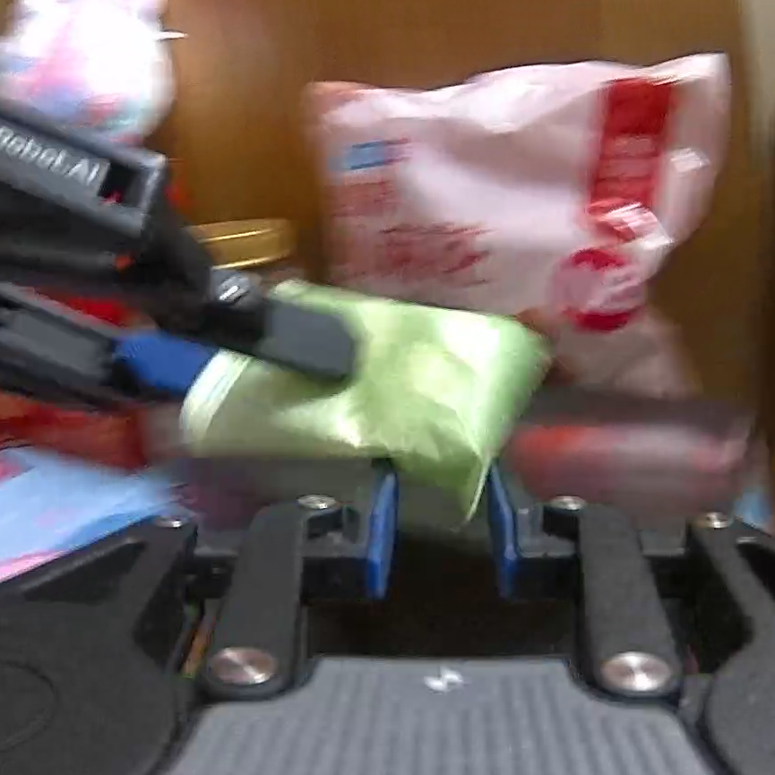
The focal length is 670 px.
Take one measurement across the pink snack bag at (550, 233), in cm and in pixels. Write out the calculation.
Actual span ≈ 20.5 cm
Edge pixels: (332, 247), (697, 225)
Apparent span = √((697 − 332)² + (247 − 225)²) = 366 px
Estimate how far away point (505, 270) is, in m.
0.332
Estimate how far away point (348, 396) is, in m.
0.155
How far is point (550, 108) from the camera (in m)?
0.338
